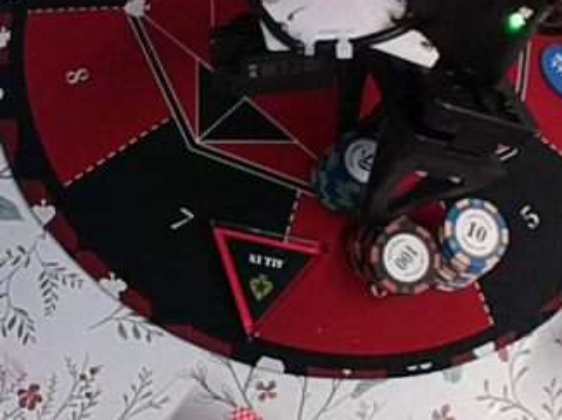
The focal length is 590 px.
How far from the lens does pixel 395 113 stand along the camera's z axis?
0.825 feet

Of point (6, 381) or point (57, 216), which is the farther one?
point (57, 216)

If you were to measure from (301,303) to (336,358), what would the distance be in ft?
0.118

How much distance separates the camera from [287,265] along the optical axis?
0.325m

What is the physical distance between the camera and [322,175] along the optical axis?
33.5 centimetres

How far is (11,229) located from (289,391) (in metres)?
0.181

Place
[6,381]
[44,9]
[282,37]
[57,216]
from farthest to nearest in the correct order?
1. [44,9]
2. [57,216]
3. [6,381]
4. [282,37]

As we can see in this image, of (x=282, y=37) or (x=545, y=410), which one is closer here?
(x=282, y=37)

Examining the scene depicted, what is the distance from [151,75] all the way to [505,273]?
0.251 meters

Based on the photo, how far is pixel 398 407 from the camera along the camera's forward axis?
0.313 m

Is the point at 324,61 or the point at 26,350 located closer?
the point at 324,61

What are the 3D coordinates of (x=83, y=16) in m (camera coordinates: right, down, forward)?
(-0.129, -0.130, 0.362)

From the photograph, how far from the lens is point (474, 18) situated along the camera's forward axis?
233 millimetres

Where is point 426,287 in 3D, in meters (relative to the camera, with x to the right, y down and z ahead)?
(0.085, 0.045, 0.334)

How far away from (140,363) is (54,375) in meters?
0.048

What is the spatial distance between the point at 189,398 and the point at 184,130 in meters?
0.155

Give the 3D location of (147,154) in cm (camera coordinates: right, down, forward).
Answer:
(-7.7, -3.2, 33.7)

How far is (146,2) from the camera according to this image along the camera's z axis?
1.219 feet

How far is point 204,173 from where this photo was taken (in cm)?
33.8

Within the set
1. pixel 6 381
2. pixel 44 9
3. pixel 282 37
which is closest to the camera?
pixel 282 37

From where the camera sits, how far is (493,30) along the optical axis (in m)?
0.233

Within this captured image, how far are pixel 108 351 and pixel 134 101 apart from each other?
0.151 metres

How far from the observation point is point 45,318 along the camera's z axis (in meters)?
0.300
